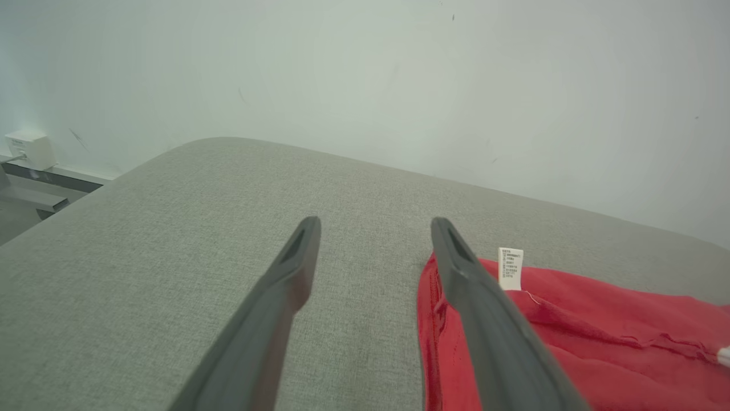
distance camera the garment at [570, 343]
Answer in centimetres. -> 21.8
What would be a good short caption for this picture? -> Gripper over red fabric on grey surface
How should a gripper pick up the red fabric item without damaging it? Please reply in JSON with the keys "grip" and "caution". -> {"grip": "pinch a raised edge of the fabric gently and lift slowly", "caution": "avoid pulling on the white tag or snagging the seams"}
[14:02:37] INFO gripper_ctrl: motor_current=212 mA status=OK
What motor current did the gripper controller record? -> The gripper controller recorded a motor current of 212 mA.
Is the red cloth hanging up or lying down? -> Lying down
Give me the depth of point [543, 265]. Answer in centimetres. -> 29.1
